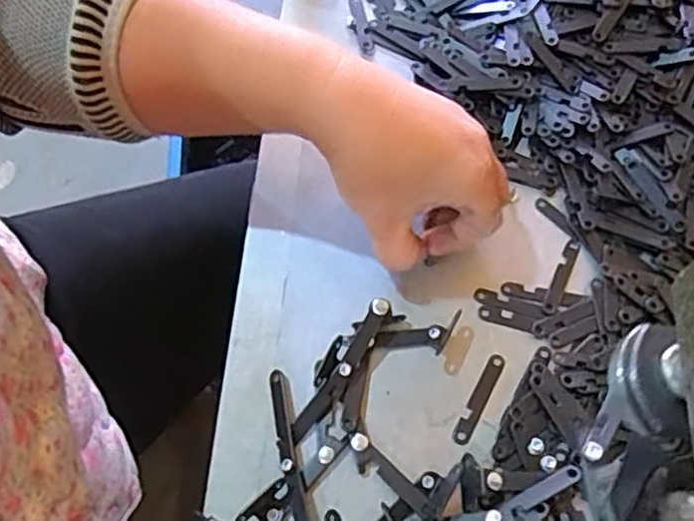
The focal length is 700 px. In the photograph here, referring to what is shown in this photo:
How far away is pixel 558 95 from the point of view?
43.3 centimetres

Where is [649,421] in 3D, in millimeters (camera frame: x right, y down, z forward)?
(67, 35, 151)

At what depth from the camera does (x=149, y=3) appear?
12.81 inches

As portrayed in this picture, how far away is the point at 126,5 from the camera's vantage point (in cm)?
32.6

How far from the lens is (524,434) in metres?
0.350

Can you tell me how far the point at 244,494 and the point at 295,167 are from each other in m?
0.186

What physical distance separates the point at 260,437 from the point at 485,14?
12.11 inches

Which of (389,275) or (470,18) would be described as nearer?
(389,275)

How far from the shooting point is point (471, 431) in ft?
1.160

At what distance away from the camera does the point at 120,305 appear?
0.525 m

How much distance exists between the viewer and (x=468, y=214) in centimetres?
36.1

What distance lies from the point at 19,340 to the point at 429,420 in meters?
0.195

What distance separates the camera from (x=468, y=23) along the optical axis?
1.517 ft

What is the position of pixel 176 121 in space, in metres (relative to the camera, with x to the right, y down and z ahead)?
(-0.085, -0.069, 0.352)

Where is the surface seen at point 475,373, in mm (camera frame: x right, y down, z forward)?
(68, 60, 367)

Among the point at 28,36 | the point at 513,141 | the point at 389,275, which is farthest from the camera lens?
the point at 513,141

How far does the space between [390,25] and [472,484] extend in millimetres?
299

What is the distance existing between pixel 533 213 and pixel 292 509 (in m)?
0.219

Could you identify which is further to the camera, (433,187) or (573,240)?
(573,240)

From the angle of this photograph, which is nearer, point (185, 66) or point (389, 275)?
point (185, 66)

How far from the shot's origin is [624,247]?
1.307ft

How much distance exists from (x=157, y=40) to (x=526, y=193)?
22.7cm

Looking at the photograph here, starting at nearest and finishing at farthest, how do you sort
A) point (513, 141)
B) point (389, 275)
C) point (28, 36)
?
point (28, 36) < point (389, 275) < point (513, 141)
